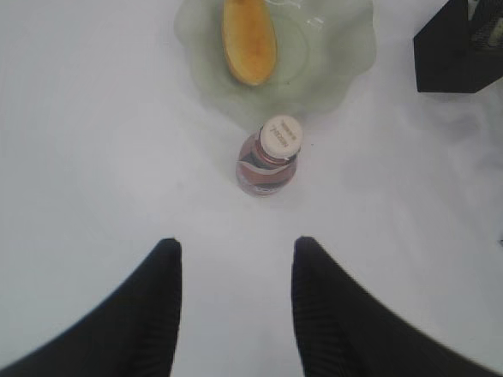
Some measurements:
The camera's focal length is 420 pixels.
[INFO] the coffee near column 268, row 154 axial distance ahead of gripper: 206mm
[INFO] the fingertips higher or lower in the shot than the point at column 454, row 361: higher
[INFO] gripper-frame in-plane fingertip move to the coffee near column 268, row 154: 27mm to the right and 43mm down
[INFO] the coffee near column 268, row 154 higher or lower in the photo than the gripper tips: higher
